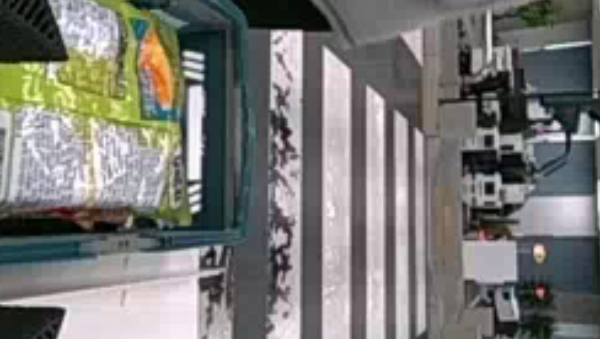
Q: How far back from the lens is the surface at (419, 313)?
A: 5.85 m.
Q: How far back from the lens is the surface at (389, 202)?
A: 4.79 m.
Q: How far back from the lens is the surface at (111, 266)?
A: 0.52 m.
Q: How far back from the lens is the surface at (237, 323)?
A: 2.23 m.
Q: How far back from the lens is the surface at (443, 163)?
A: 7.23 m.
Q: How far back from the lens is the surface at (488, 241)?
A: 8.35 m.
